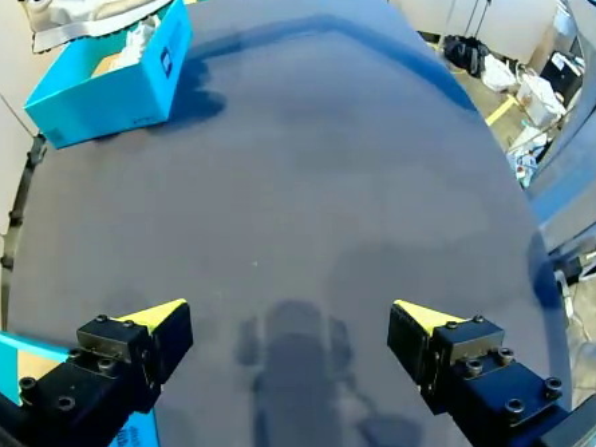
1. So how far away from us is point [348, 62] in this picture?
541 millimeters
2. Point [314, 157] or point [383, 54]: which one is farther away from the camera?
Point [383, 54]
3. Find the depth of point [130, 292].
332 millimeters
